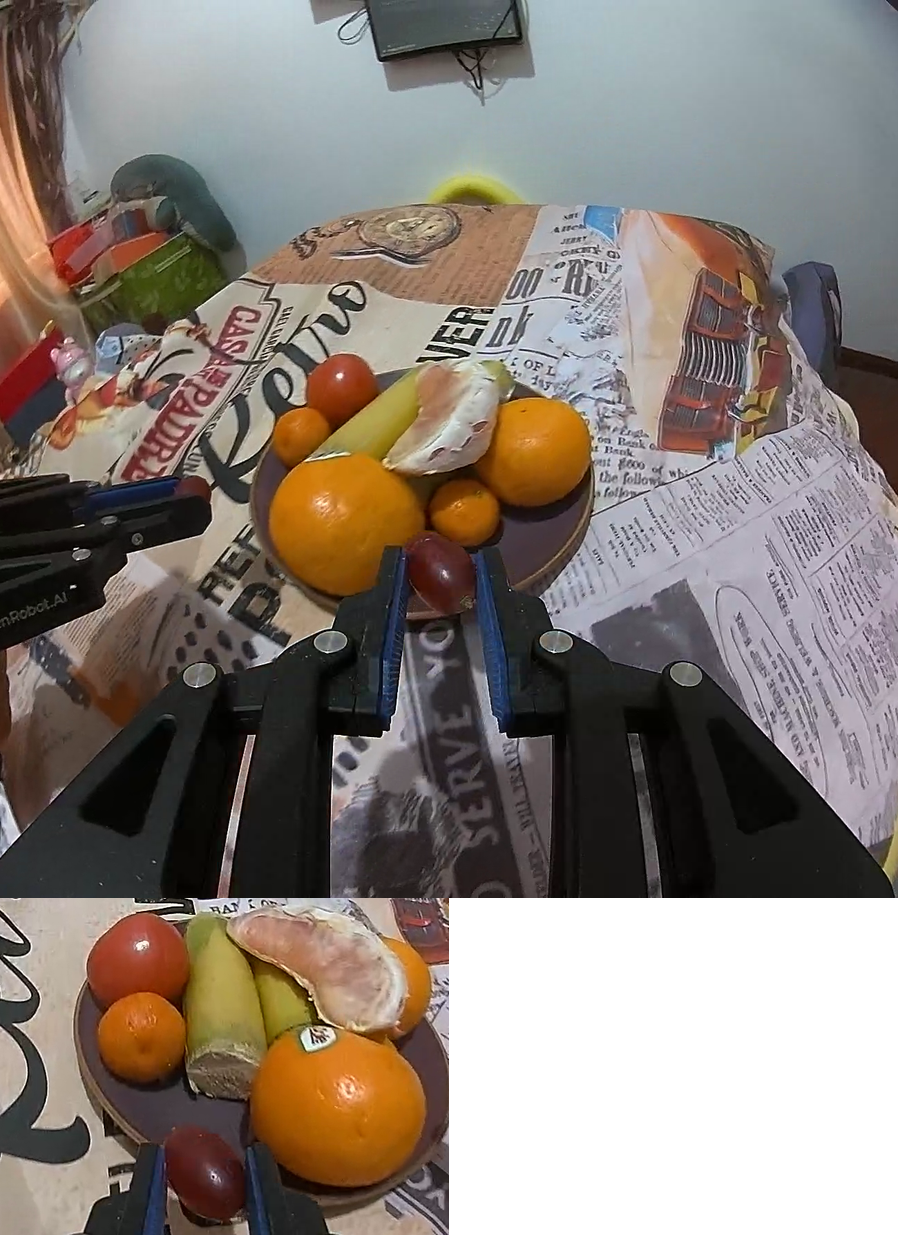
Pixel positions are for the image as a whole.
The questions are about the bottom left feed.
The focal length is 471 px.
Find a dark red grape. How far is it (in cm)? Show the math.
Position in the image: (206, 1174)
Opposite edges: (201, 1127), (211, 1224)
Span in the image = √((211 − 201)² + (1224 − 1127)²) = 98 px
Real span ≈ 2.5 cm
Distance = focal length × real span / span in the image = 471 × 2.5 / 98 = 12.0 cm
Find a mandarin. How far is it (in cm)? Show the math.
Position in the image: (141, 1035)
Opposite edges: (141, 992), (141, 1083)
Span in the image = 1083 − 992 = 91 px
Real span ≈ 3.7 cm
Distance = focal length × real span / span in the image = 471 × 3.7 / 91 = 19.2 cm
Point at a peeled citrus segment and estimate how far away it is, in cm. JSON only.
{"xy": [322, 966], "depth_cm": 20.5}
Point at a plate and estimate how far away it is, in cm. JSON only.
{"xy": [132, 1114], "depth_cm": 17.9}
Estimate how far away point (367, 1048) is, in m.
0.156
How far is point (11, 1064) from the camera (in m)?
0.209
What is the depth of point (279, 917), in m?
0.230
